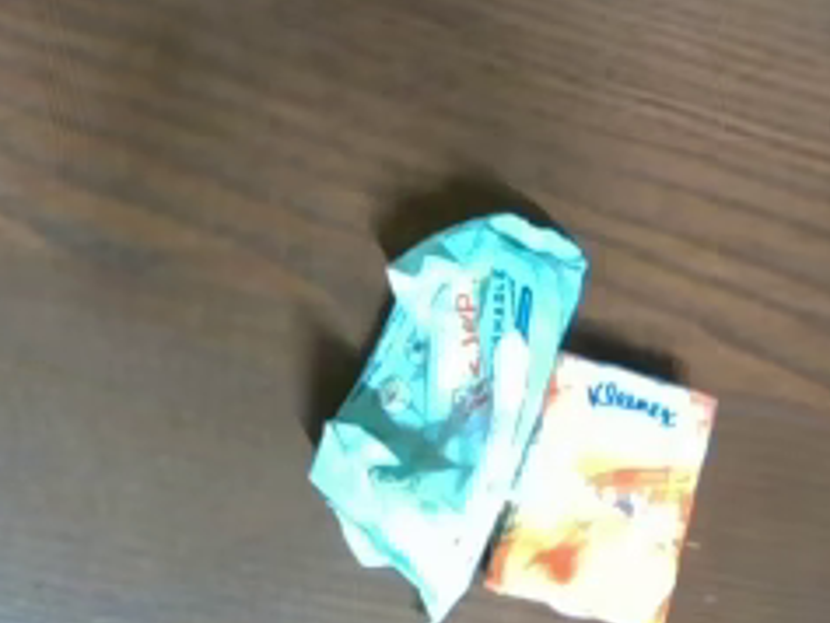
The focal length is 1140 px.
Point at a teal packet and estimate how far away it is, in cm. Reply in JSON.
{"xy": [415, 474], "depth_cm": 30.7}
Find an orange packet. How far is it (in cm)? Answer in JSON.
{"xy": [586, 561], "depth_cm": 32.4}
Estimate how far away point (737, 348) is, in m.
0.376
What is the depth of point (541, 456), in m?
0.329
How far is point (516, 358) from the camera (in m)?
0.321
